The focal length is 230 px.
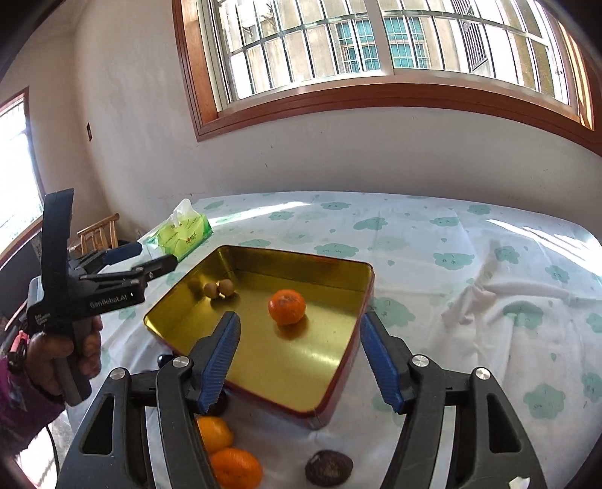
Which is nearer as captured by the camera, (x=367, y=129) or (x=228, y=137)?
(x=367, y=129)

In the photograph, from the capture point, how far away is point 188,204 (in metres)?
0.442

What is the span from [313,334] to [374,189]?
1.746 feet

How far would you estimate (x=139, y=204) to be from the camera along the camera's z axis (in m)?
1.452

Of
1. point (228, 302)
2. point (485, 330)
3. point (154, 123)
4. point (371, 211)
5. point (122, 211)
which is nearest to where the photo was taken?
point (485, 330)

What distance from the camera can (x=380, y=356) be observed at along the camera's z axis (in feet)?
0.264

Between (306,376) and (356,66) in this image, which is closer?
(306,376)

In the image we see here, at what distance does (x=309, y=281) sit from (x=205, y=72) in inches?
39.34

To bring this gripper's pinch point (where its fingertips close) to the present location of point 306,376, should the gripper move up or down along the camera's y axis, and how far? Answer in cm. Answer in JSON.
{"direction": "down", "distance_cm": 8.0}

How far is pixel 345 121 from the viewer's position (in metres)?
0.568

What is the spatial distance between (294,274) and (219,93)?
95.1 centimetres

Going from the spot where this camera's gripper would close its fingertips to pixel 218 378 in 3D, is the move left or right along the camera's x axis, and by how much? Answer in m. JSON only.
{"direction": "left", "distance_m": 0.032}

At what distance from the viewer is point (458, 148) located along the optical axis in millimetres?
455

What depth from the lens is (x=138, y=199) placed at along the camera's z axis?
4.660 feet

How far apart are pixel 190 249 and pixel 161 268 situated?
0.910 ft

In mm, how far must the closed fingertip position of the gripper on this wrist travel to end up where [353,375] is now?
112

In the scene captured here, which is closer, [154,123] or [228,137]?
[228,137]

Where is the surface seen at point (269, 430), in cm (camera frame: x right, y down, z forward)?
(-2.7, 15.3, 16.1)

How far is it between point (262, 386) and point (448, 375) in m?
0.186

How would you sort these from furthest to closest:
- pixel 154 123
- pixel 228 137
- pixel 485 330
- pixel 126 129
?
pixel 126 129, pixel 154 123, pixel 228 137, pixel 485 330

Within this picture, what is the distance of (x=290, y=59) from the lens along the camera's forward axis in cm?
68.5

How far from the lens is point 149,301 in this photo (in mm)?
339

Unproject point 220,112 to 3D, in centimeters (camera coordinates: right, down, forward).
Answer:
(-34.4, -61.9, 81.8)

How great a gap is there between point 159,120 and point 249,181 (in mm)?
668

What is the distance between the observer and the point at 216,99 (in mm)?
796

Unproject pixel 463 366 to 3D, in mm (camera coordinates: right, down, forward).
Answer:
(159, 108, 166)

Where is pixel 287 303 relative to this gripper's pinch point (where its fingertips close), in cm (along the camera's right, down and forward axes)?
(-1.6, 1.6, 12.2)
